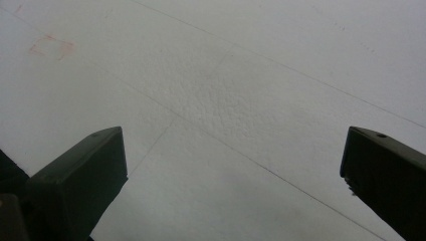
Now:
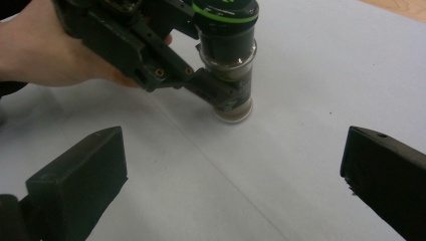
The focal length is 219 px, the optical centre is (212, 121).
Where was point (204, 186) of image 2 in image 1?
[147, 22]
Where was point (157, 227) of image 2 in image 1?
[116, 50]
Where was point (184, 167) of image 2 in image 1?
[129, 15]
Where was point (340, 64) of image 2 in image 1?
out of view
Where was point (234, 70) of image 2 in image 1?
out of view
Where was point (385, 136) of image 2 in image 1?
on the gripper
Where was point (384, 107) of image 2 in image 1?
out of view
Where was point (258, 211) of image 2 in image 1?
[188, 25]
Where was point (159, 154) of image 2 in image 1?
[108, 13]
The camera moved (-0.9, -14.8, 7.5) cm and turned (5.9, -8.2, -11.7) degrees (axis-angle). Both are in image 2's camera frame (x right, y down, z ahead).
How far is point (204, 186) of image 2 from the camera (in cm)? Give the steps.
In image 1: (147, 22)
Lens distortion: small
Corrected for the turn = (147, 22) rotated by (-5.9, 8.2, 11.7) degrees = (199, 43)
Disparity in y = 43 - 186 = -143 px
Pixels from centre = 43 - 121 = -78 px
Depth = (focal length * move down - pixels from centre * move ahead) / disparity = (219 * (-14.8) - (-78) * 7.5) / (-143) = (-3241.2 - (-585)) / (-143) = -2656.2 / (-143) = 18.6 cm
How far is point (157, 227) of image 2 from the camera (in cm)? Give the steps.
In image 1: (116, 50)
Lens distortion: small
Corrected for the turn = (116, 50) rotated by (-5.9, 8.2, 11.7) degrees = (166, 63)
Disparity in y = 63 - 227 = -164 px
Pixels from centre = 63 - 121 = -58 px
Depth = (focal length * move down - pixels from centre * move ahead) / disparity = (219 * (-14.8) - (-58) * 7.5) / (-164) = (-3241.2 - (-435)) / (-164) = -2806.2 / (-164) = 17.1 cm
